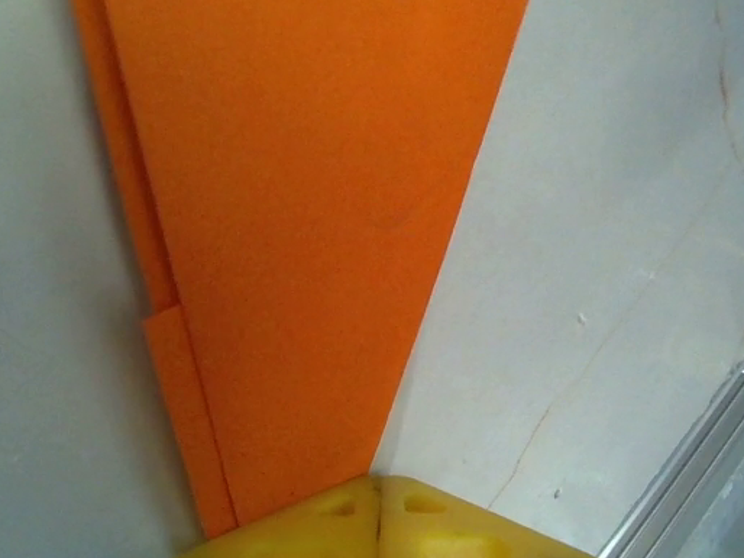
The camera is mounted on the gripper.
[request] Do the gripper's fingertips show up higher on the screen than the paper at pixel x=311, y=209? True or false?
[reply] false
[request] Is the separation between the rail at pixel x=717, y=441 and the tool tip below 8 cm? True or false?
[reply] false
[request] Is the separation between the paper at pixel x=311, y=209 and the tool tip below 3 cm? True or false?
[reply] false
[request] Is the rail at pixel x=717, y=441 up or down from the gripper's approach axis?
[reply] down
